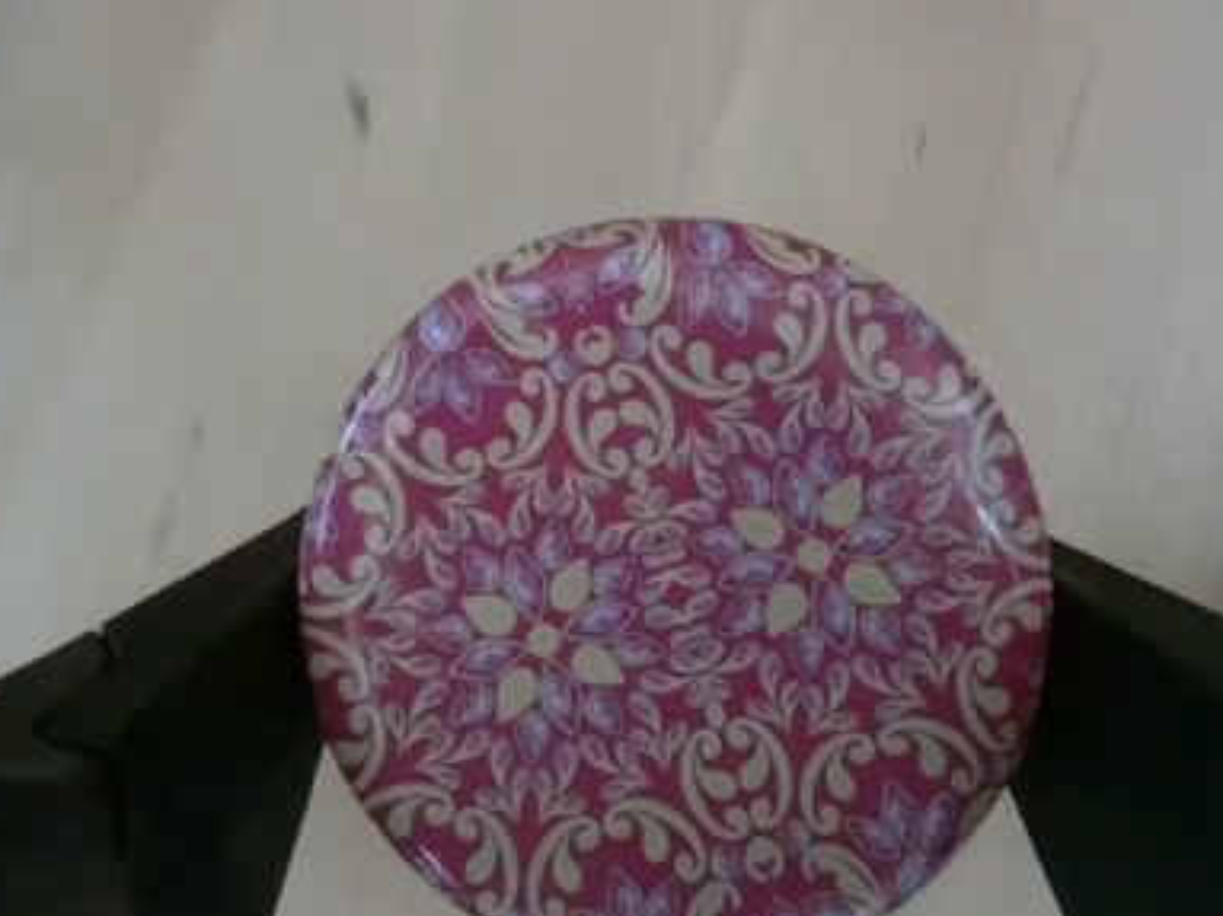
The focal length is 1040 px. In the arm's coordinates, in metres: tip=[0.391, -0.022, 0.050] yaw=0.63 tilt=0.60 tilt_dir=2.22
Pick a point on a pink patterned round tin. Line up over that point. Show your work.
Pink patterned round tin: pixel (681, 592)
Where the gripper would land: (647, 555)
Gap right in the image ~ 0.001 m
Gap up in the image ~ -0.005 m
Image right, in the arm's axes = (cos(yaw), sin(yaw)) = (cos(0.63), sin(0.63)) = (0.808, 0.589)
Image up, in the arm's axes = (-sin(yaw), cos(yaw)) = (-0.589, 0.808)
Move = gap right * image right + gap up * image up = 0.001 * (0.808, 0.589) + (-0.005) * (-0.589, 0.808) = (0.004, -0.003) m
Goal = tip + move = (0.391, -0.022) + (0.004, -0.003) = (0.395, -0.025) m
Length of the move = sqrt(0.004**2 + (-0.003)**2) = 0.005 m
Lined up before the move (within 0.02 m)? 0.005 < 0.02, so yes
